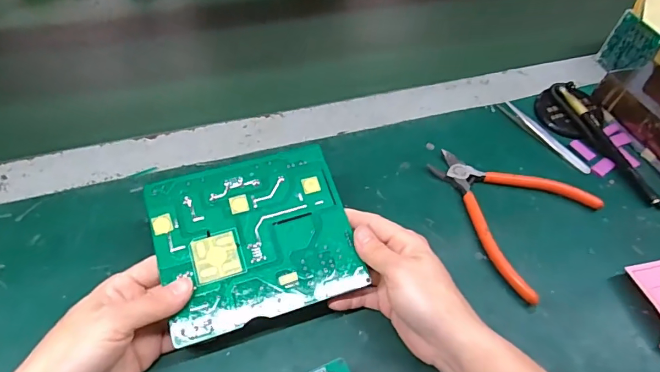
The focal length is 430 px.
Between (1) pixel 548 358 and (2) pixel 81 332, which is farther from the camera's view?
(1) pixel 548 358

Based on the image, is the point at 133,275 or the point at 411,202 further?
the point at 411,202

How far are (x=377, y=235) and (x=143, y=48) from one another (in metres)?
0.39

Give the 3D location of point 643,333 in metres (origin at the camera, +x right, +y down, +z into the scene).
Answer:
(0.235, 0.110, 0.324)

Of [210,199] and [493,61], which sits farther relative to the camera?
[493,61]

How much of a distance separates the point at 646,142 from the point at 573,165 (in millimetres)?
83

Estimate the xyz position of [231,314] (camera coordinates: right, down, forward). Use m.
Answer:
(-0.063, 0.082, 0.277)

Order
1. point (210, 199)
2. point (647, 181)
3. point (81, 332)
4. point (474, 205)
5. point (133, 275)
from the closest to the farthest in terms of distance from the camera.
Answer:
point (81, 332), point (133, 275), point (210, 199), point (474, 205), point (647, 181)

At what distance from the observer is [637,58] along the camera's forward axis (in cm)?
47.5

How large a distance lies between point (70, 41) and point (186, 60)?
130 millimetres

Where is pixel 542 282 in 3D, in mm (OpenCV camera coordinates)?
(168, 76, 344)

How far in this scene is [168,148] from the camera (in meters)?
0.40

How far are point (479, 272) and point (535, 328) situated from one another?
0.183 ft

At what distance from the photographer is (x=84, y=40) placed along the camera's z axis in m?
0.51

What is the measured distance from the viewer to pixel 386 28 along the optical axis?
1.999 ft

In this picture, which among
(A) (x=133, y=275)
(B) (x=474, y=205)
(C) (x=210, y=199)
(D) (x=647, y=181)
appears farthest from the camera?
(D) (x=647, y=181)

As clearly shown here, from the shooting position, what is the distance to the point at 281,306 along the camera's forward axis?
0.934 feet

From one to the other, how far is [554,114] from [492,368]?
308 millimetres

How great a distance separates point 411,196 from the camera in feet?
1.27

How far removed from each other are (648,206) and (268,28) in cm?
47.5

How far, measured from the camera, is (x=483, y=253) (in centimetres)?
35.6

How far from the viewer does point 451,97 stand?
18.49 inches

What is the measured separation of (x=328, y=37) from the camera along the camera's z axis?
60.2cm
